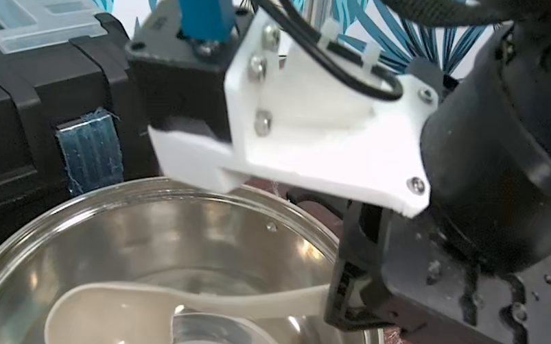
<question>Work out how much farther the surface at (337, 12) lies from the camera than the surface at (431, 318) does. I need it in cm.</question>
<answer>76.3 centimetres</answer>
<question>Say the depth of the surface at (248, 110). I need it in cm.</question>
<answer>13.9 centimetres</answer>
<question>depth from camera for the surface at (407, 265)
I need it in cm.</question>
<answer>12.4 centimetres</answer>
<question>Work out which of the surface at (550, 343) and the surface at (102, 136) is closer to the camera.</question>
<answer>the surface at (550, 343)</answer>
<question>What's the straight distance from the surface at (337, 12) over to the surface at (407, 265) (cm)?</question>
<answer>81.5 centimetres</answer>
<question>does the camera sit more than 20 centimetres from the surface at (503, 77)
Answer yes or no.</question>
<answer>no</answer>
